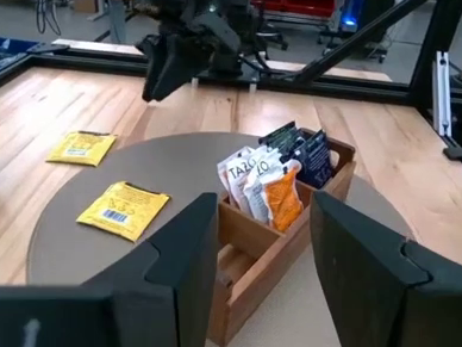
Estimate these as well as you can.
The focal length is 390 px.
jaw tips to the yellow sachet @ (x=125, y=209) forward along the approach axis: 24.7 cm
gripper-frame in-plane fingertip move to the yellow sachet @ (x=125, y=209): left 11.7 cm and down 13.8 cm
